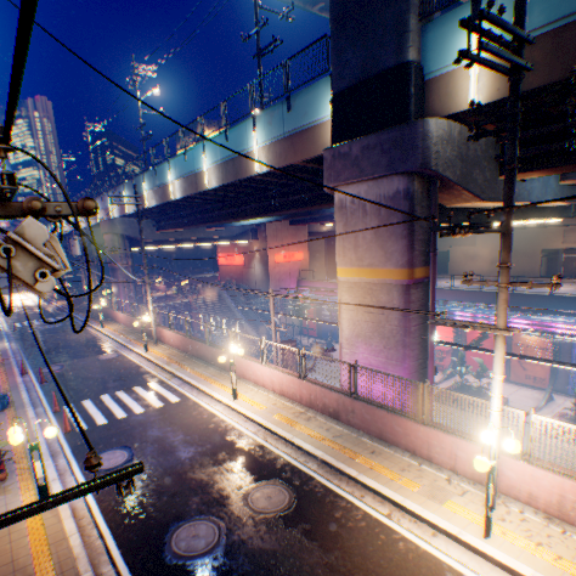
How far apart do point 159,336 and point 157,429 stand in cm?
1304

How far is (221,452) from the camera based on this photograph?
11754 mm

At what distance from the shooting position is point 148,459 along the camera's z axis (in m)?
11.5

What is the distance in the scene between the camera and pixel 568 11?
938 centimetres

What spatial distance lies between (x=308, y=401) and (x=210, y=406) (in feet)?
13.5

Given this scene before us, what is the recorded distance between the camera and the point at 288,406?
14.5 metres

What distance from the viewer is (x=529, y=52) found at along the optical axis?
32.9 feet

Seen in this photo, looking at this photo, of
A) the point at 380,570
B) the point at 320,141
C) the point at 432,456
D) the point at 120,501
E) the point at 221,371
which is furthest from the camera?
the point at 221,371

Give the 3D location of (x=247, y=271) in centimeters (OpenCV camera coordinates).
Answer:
(-540, -192, 5104)

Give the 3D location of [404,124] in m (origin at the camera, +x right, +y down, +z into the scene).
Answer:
(3.28, -4.59, 11.80)

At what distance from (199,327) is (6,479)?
3478 cm

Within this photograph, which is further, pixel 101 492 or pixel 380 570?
pixel 101 492

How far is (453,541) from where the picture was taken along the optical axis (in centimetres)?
783

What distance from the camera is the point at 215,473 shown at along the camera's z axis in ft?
34.9

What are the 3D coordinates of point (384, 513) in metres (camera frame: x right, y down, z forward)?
(2.27, 5.32, 8.76)

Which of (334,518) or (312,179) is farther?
(312,179)

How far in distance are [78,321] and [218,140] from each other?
25.4m

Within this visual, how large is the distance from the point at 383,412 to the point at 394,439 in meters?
0.82

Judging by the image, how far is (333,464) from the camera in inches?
414

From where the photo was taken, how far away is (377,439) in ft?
38.5

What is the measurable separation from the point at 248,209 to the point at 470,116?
1885 cm

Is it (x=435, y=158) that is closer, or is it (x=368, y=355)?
(x=435, y=158)

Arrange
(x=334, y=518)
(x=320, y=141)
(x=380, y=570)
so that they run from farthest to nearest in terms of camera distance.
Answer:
(x=320, y=141)
(x=334, y=518)
(x=380, y=570)
